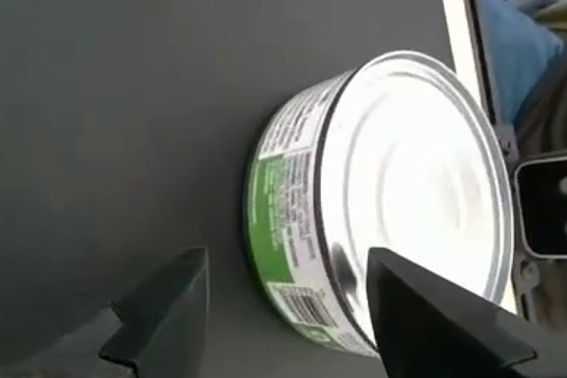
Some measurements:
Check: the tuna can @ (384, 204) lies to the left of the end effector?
no
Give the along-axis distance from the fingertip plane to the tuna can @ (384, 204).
around 1.8 cm
